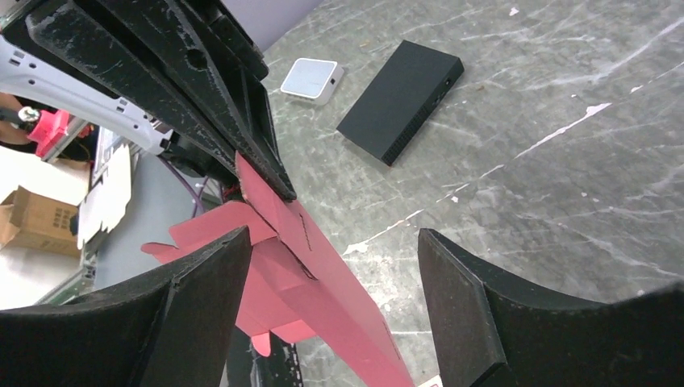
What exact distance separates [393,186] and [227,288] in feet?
1.11

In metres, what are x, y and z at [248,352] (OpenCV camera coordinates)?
(-0.134, 0.215, 0.465)

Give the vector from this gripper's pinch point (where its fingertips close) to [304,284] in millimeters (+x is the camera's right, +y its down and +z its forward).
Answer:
(-15, 24, 14)

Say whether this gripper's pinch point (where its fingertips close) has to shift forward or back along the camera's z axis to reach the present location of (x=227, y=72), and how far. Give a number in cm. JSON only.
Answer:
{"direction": "forward", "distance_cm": 3.9}

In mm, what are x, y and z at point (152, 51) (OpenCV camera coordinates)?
(-82, -59, 145)

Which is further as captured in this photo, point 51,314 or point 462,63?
point 462,63

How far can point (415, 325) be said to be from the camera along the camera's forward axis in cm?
36.7

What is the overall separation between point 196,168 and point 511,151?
424 mm

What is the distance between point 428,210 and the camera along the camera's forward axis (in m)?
0.41

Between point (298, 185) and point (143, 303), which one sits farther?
point (298, 185)

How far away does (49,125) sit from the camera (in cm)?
126.0

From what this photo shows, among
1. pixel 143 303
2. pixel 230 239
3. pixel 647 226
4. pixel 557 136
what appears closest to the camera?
pixel 143 303

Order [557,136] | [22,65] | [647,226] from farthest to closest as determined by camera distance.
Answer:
[22,65] → [557,136] → [647,226]

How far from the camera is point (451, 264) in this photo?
103 millimetres

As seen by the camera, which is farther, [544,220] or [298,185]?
[298,185]

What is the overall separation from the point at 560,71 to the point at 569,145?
0.304ft

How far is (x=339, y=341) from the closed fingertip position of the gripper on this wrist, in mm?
75

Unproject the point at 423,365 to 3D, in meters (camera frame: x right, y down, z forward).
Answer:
(0.075, 0.174, 0.348)

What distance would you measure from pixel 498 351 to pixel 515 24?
0.47 meters

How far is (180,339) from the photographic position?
0.291 ft

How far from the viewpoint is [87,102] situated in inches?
16.87

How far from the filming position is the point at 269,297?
28.2 centimetres

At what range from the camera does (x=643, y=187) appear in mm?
305

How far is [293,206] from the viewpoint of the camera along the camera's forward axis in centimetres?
20.0

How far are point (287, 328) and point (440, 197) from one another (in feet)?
0.72

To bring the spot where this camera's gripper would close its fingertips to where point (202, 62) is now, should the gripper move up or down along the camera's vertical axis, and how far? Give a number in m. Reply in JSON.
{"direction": "up", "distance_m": 0.077}

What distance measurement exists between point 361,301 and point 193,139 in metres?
0.13
